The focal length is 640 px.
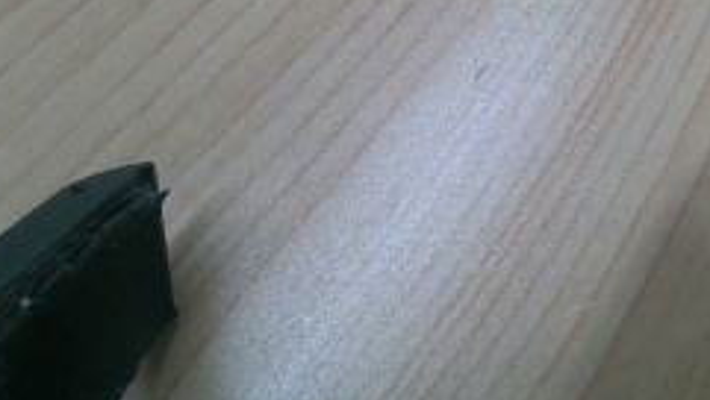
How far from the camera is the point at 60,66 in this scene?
0.121m

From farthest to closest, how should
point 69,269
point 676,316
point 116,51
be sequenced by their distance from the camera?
point 116,51
point 676,316
point 69,269

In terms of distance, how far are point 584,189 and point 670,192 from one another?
1.4 cm

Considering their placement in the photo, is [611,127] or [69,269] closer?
[69,269]

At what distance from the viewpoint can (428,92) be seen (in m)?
0.114

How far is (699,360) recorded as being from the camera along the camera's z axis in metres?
0.094

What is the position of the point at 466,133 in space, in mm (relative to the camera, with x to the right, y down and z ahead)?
(20, -12, 110)

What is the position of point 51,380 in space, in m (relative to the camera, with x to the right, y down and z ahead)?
(-0.030, 0.018, 0.066)

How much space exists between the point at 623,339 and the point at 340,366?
0.043 meters

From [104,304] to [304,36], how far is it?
0.065 meters

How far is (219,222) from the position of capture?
0.108m

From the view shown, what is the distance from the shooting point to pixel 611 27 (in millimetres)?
116

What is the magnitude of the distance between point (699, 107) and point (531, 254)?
1.65 inches

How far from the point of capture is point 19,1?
12.7 centimetres

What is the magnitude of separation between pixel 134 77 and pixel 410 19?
0.173 ft

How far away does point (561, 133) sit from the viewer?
0.109 metres

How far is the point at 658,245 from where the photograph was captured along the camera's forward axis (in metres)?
0.100

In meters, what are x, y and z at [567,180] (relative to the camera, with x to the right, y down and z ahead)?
(0.036, -0.003, 0.106)

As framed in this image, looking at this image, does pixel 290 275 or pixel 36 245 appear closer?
pixel 36 245

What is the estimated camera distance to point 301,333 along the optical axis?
3.94 inches

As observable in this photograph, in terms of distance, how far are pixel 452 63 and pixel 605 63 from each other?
0.093 feet

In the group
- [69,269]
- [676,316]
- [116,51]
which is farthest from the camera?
[116,51]

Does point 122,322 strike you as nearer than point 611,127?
Yes
